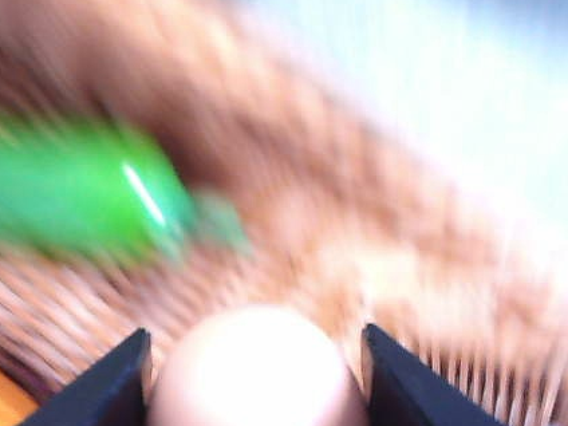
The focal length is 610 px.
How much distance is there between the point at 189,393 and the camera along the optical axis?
9.5 cm

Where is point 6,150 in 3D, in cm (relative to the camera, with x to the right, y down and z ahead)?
(-7.3, -1.6, 15.8)

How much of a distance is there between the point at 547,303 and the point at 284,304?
0.253 feet

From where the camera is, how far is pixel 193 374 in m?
0.097

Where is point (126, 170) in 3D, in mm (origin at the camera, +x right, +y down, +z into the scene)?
(-41, -11, 157)

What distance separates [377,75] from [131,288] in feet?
0.346

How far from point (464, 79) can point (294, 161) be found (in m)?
0.081

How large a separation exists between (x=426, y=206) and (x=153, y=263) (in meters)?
0.088

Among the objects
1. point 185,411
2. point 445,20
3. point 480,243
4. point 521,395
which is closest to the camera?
point 185,411

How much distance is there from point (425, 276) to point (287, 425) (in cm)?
9.7

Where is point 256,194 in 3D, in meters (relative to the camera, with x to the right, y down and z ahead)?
(-0.008, -0.005, 0.171)

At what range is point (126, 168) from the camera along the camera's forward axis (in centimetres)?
15.7

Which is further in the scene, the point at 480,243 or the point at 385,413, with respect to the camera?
the point at 480,243

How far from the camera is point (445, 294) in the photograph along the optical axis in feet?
0.583

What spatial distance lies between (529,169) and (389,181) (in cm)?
8.5

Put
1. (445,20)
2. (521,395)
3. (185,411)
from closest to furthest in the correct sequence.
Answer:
(185,411) < (521,395) < (445,20)

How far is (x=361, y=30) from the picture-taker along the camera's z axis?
198 millimetres

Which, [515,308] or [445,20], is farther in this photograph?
[445,20]

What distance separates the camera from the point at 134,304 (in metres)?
0.193

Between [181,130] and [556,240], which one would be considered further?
[556,240]

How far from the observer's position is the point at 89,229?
0.159 metres

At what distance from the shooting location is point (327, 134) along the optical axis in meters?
0.146

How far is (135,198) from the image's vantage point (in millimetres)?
155
